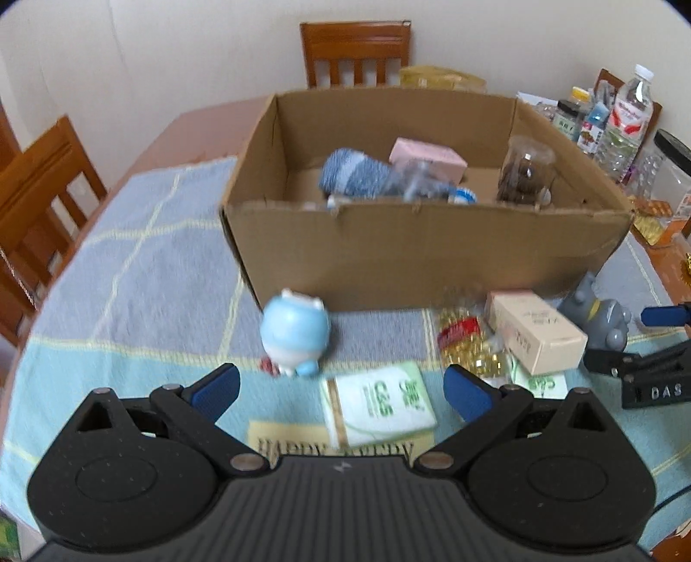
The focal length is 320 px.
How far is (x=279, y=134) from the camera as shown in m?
0.32

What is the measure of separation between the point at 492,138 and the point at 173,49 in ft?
4.04

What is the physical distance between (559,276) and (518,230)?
7.9 centimetres

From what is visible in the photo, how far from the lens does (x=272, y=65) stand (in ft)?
3.17

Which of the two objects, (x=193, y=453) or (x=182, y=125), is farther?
(x=182, y=125)

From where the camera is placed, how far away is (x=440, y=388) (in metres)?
0.20

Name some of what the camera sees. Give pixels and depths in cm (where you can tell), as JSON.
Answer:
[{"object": "clear jar", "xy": [524, 172]}, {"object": "pink box", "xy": [427, 157]}, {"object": "green-printed tissue pack", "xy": [380, 407], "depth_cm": 17.9}, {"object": "blue knitted roll", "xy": [354, 172], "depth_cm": 29.9}, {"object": "cardboard box", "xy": [410, 250], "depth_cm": 18.3}, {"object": "light blue toy", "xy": [293, 333], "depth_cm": 19.4}]

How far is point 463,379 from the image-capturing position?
11.8cm

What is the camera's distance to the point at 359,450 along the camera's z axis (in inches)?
7.10

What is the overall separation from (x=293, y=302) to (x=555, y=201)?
0.897ft

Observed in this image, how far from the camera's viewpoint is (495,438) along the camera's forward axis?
0.221 ft

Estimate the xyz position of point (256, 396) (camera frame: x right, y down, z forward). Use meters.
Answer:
(-0.058, 0.072, 0.206)

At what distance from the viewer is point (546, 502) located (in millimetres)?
40

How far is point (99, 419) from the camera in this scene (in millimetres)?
71

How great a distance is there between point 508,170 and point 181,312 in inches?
12.69

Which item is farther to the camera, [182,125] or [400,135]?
[182,125]

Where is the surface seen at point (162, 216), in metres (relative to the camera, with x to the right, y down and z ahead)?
(-0.215, -0.089, 0.337)

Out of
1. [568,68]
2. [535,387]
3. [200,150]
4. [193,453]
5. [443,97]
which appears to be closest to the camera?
[193,453]
